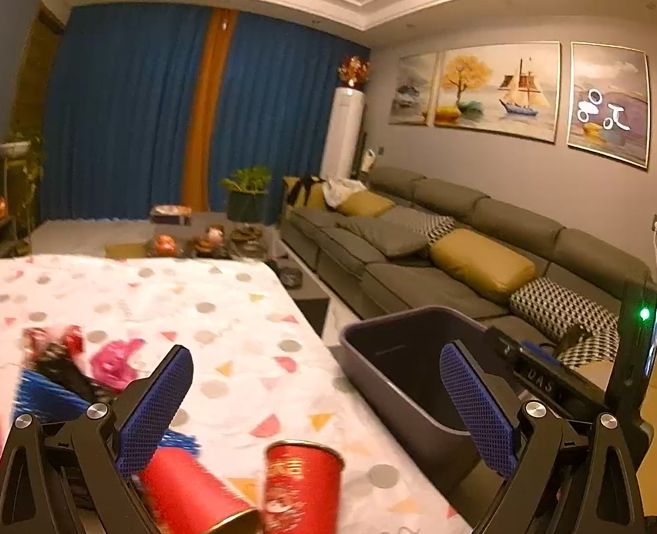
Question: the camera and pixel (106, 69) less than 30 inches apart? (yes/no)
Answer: no

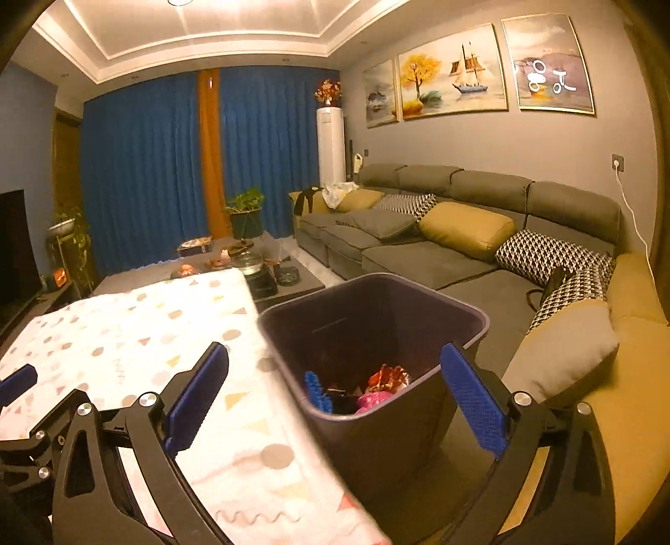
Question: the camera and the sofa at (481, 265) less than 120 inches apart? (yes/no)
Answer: yes

